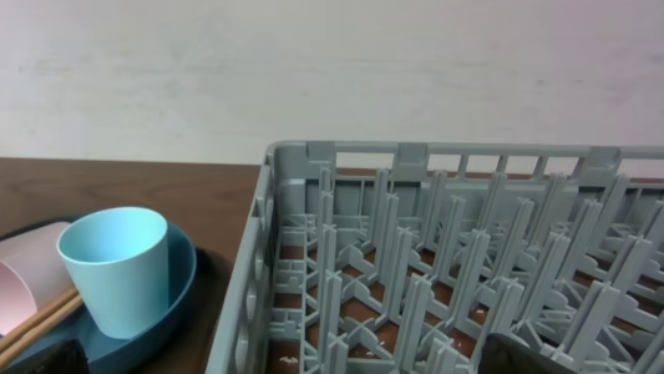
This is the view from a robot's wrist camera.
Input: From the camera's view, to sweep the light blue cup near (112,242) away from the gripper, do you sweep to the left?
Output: yes
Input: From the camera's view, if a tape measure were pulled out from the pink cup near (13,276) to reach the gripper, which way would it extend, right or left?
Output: right
